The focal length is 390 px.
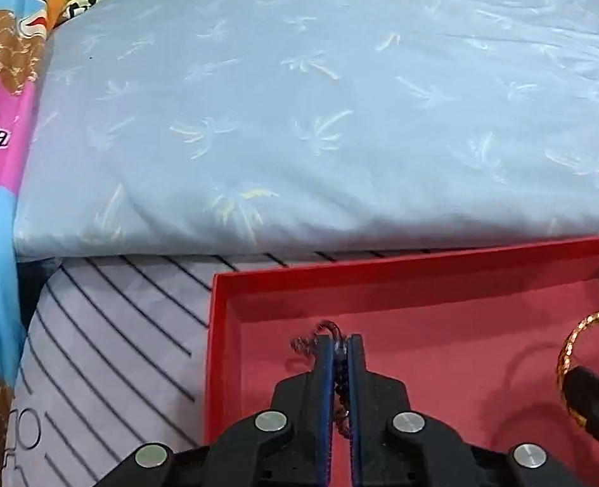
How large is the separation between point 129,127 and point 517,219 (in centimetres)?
27.1

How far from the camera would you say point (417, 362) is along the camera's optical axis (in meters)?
0.188

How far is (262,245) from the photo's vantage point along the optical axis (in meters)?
0.209

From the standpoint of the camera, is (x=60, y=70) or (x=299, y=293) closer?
(x=299, y=293)

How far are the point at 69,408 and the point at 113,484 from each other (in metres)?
0.178

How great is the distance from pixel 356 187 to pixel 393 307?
0.069 meters

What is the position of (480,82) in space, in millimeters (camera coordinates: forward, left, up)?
(273, -144, 133)

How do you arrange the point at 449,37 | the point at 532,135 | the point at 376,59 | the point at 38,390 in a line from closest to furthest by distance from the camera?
1. the point at 38,390
2. the point at 532,135
3. the point at 376,59
4. the point at 449,37

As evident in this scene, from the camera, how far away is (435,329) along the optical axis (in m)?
0.197

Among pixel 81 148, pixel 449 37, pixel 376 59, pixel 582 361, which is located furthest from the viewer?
pixel 449 37

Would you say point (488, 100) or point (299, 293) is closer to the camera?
point (299, 293)

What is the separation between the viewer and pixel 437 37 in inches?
12.62

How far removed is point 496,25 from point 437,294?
33.7 centimetres

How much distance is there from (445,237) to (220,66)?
23.5 cm

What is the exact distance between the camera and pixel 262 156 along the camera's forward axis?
0.768 ft

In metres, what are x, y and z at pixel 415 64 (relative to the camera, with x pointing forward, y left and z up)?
(0.289, -0.093, 0.149)

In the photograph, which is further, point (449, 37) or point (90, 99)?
point (449, 37)

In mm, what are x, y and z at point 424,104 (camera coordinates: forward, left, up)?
(258, -88, 100)

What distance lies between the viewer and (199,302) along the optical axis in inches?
8.75

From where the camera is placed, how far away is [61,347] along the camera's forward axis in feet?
0.688

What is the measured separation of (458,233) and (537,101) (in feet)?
0.535

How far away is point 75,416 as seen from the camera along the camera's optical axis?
184 millimetres

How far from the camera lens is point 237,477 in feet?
0.185
